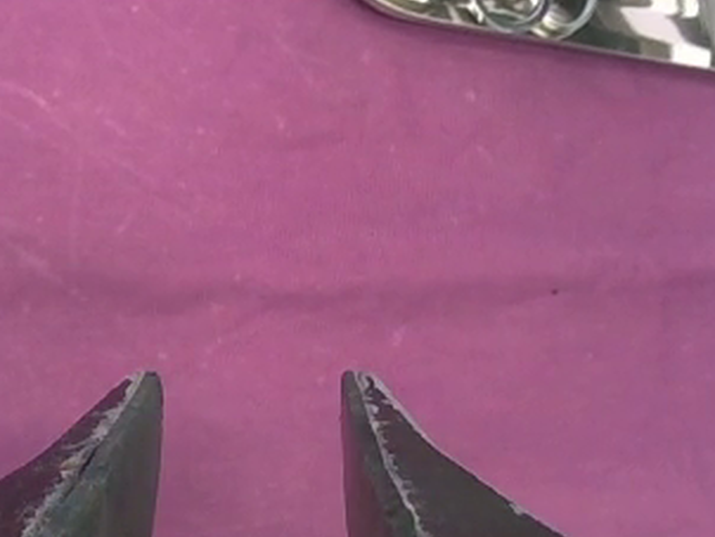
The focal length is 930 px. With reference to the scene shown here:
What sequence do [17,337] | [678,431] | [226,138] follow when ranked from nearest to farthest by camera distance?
1. [17,337]
2. [226,138]
3. [678,431]

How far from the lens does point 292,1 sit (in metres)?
0.255

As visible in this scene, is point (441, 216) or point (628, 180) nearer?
point (441, 216)

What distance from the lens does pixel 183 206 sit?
237 mm

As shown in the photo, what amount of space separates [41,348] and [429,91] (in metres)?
0.128

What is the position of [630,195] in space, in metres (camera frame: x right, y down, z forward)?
(0.082, -0.022, 0.283)

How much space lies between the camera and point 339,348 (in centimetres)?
24.6

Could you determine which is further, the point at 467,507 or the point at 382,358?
the point at 382,358

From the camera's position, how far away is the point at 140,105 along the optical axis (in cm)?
23.7

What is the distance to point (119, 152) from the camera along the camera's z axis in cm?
23.3

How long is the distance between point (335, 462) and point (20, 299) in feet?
0.295

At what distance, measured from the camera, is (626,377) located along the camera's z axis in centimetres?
27.4

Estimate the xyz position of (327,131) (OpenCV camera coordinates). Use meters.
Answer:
(-0.008, -0.038, 0.253)

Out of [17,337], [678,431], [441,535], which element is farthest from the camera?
[678,431]

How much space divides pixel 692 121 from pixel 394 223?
4.27 inches

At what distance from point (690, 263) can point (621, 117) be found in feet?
0.162

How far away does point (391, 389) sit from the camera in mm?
249

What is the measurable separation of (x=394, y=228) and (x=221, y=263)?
0.162ft

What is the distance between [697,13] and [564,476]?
0.504 ft

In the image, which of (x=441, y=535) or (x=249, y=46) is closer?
(x=441, y=535)

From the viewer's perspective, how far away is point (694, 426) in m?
0.280

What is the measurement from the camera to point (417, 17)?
262 mm

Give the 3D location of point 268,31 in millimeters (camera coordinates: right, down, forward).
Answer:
(-25, -65, 251)
